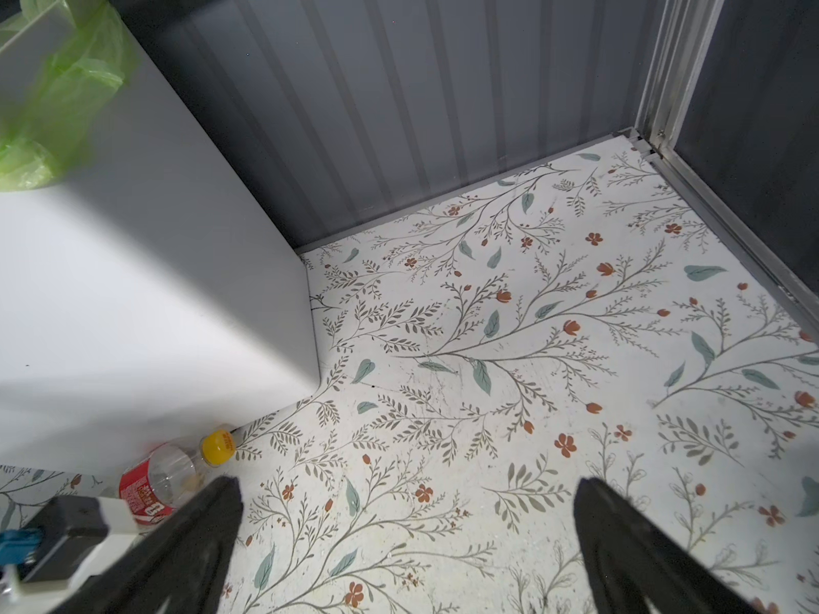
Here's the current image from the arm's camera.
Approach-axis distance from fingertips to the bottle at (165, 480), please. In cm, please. 16.2 centimetres
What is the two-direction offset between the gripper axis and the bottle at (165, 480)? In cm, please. 23.0 centimetres to the left; 20.6 centimetres down
